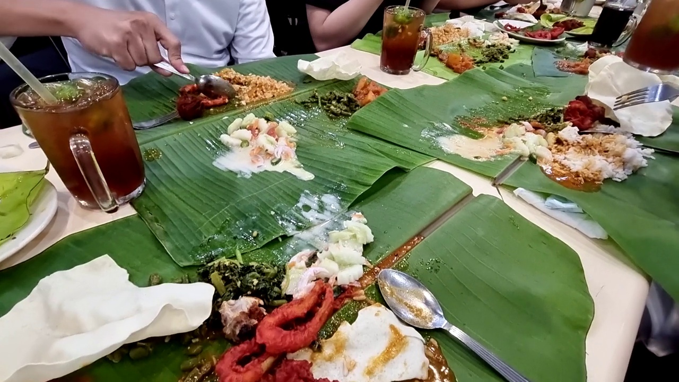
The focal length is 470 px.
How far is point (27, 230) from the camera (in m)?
0.44
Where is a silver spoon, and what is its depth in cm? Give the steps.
Location: (204, 81)
Edges: (155, 64), (236, 93)
Span in the image = sqrt((236 - 155)^2 + (93 - 64)^2) = 86 px
Physical span ≈ 12.9 cm
Distance from the camera = focal length * physical span / span in the image = 470 * 12.9 / 86 = 70.5 cm
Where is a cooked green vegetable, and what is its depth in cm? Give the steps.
Location: (244, 279)
Edges: (198, 274), (280, 283)
Span in the image = sqrt((280 - 198)^2 + (283 - 274)^2) = 82 px
Physical span ≈ 7.3 cm
Distance from the camera = focal length * physical span / span in the image = 470 * 7.3 / 82 = 41.8 cm
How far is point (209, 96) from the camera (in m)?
0.71
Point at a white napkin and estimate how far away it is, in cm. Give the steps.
Location: (564, 215)
Edges: (514, 190), (608, 236)
Span in the image = sqrt((608 - 514)^2 + (236 - 190)^2) = 105 px
Physical span ≈ 11.4 cm
Distance from the camera = focal length * physical span / span in the image = 470 * 11.4 / 105 = 51.0 cm
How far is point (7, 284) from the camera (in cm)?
41.0
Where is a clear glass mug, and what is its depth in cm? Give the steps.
Location: (85, 138)
Edges: (46, 77), (128, 202)
Span in the image = sqrt((128 - 46)^2 + (202 - 77)^2) = 149 px
Physical span ≈ 14.5 cm
Distance from the camera = focal length * physical span / span in the image = 470 * 14.5 / 149 = 45.7 cm
